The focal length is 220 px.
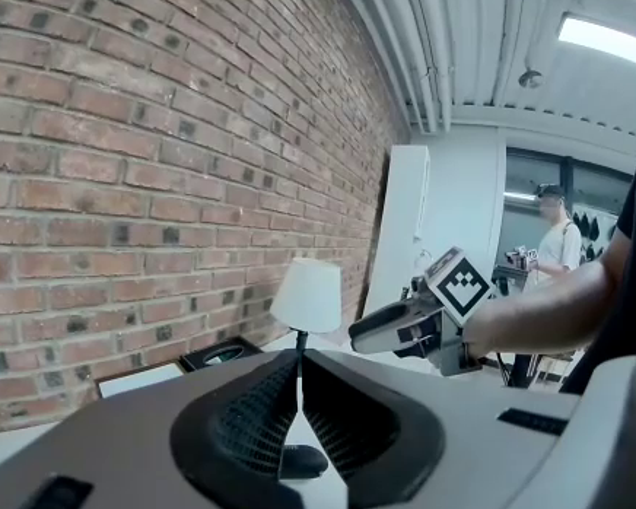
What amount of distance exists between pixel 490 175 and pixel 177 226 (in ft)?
9.83

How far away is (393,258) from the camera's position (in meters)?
1.58

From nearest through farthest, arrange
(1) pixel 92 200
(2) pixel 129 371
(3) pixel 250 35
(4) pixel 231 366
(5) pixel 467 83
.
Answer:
(4) pixel 231 366 → (1) pixel 92 200 → (2) pixel 129 371 → (3) pixel 250 35 → (5) pixel 467 83

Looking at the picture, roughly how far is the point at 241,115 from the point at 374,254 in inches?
60.13

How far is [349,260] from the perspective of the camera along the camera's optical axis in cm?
137.5

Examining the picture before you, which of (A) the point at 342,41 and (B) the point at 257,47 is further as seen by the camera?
(A) the point at 342,41

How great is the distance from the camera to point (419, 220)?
1559 mm

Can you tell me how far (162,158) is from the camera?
0.36 metres

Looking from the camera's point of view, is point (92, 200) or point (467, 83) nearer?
point (92, 200)

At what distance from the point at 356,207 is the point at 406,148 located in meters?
0.72

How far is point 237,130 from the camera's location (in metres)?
0.50

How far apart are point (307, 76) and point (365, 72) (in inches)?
27.63

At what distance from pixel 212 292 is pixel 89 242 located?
1.058 ft

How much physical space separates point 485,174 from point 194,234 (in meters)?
2.93

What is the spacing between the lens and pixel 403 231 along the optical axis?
5.064ft

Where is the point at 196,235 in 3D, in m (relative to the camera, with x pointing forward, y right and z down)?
(0.474, -0.288, -0.043)

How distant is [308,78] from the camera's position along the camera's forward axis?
681mm

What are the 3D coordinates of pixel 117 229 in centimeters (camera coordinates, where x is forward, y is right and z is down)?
(31.8, -37.6, -4.1)

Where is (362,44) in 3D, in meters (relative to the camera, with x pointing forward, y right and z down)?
(1.012, 0.305, -1.270)

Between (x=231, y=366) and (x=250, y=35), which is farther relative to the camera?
(x=250, y=35)

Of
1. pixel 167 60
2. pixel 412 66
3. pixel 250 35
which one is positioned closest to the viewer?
pixel 167 60

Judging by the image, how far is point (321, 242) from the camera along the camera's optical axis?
102.1 centimetres

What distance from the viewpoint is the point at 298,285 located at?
0.61 m
